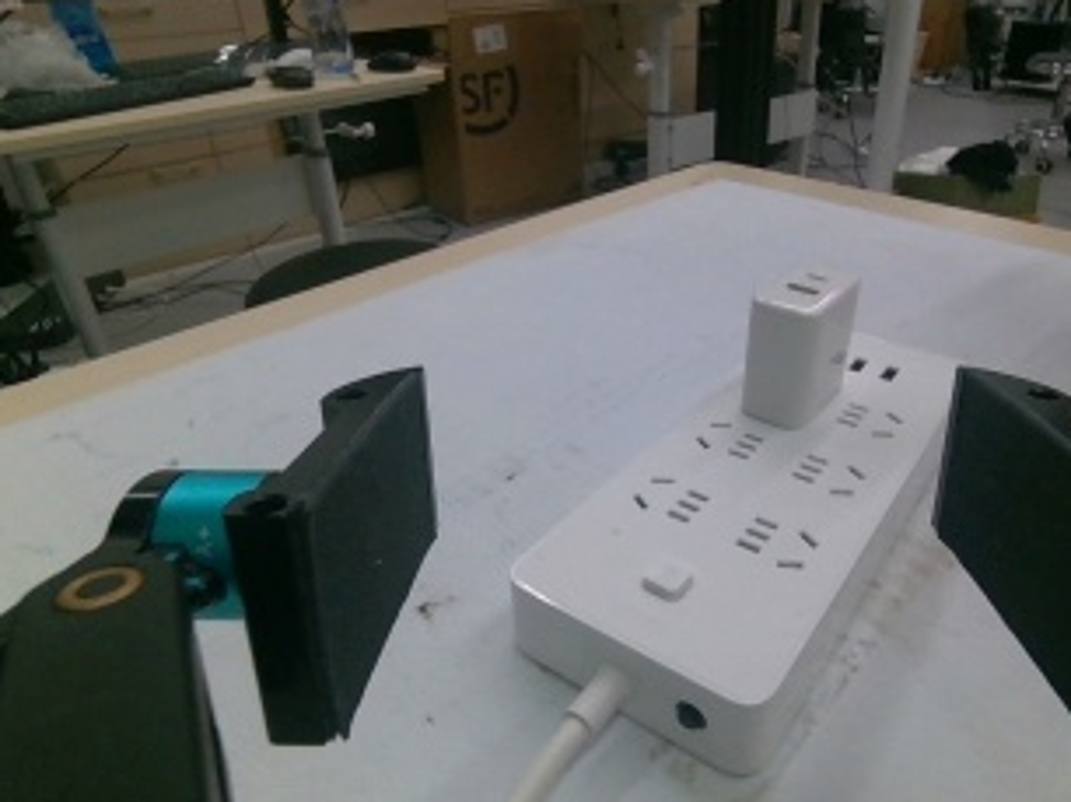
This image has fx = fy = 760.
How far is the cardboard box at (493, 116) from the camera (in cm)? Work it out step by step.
True span ≈ 58.0 cm
Edges: (421, 118), (579, 115)
Apparent span = sqrt((579 - 421)^2 + (118 - 115)^2) = 158 px
Distance from the camera = focal length * true span / apparent span = 760 * 58.0 / 158 = 279.0 cm
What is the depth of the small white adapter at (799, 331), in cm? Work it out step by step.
True span ≈ 5.7 cm
Edges: (786, 425), (808, 276)
Apparent span = sqrt((808 - 786)^2 + (425 - 276)^2) = 151 px
Distance from the camera = focal length * true span / apparent span = 760 * 5.7 / 151 = 28.7 cm
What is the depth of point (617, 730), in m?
0.22
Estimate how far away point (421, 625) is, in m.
0.25
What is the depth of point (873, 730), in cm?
21.5
